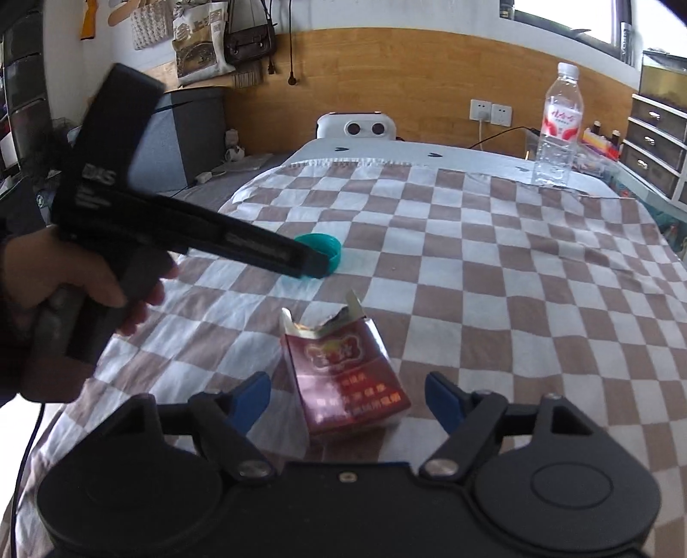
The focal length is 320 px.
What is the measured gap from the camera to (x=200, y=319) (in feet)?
0.745

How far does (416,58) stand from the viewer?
0.913 m

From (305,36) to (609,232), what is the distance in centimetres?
119.3

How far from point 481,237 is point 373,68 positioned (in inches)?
40.58

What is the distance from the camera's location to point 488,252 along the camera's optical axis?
29.0cm

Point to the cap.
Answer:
[324, 249]

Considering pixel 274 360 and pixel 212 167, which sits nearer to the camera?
pixel 274 360

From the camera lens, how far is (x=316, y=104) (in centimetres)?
109.2

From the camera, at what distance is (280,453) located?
0.152 meters

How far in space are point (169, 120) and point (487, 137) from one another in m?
1.165

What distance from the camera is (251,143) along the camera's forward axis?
4.032 ft

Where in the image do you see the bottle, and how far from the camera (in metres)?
[558,128], 0.333 metres

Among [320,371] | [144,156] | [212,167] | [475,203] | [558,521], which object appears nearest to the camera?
[558,521]

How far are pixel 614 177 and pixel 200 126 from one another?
147.5cm

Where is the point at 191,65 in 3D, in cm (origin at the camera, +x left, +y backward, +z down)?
(64.3, -91.8, -93.9)

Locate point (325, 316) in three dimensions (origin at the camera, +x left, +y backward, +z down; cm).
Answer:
(1.8, -22.9, 1.3)

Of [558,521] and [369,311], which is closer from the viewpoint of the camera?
[558,521]

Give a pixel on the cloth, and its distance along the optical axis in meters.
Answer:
(515,279), 0.258 meters

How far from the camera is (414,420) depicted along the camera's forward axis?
0.548 feet

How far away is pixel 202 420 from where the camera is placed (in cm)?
7.4

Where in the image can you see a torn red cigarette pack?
(343, 368)
